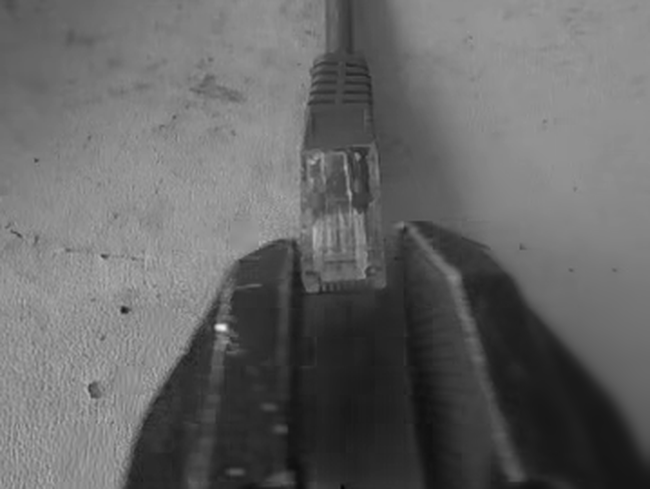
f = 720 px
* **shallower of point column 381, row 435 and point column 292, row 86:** point column 381, row 435
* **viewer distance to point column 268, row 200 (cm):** 11.2
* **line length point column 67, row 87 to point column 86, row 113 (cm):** 0.7
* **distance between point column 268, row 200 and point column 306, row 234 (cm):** 1.4
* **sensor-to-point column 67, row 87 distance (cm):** 12.0
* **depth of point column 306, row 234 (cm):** 10.0
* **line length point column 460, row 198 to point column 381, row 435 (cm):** 4.1
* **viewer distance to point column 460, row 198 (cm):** 11.4
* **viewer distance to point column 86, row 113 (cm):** 11.8
